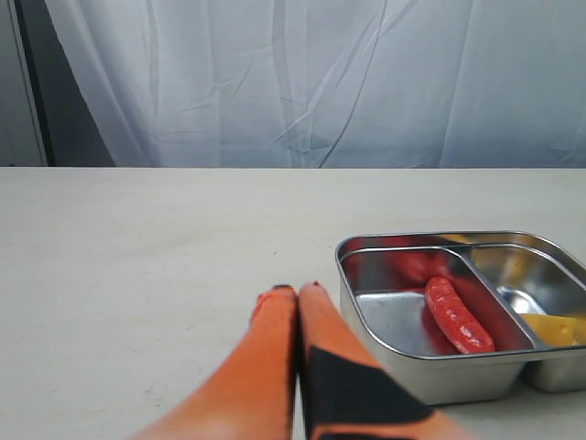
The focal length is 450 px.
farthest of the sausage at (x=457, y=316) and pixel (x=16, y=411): The sausage at (x=457, y=316)
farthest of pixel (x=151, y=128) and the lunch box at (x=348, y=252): Pixel (x=151, y=128)
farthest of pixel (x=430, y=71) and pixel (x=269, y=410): Pixel (x=430, y=71)
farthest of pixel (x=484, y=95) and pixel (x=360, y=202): Pixel (x=484, y=95)
